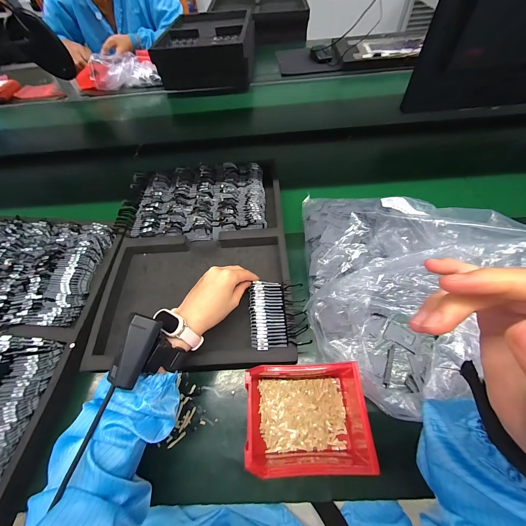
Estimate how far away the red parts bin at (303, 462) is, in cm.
29.7
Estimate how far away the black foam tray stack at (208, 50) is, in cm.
86.1
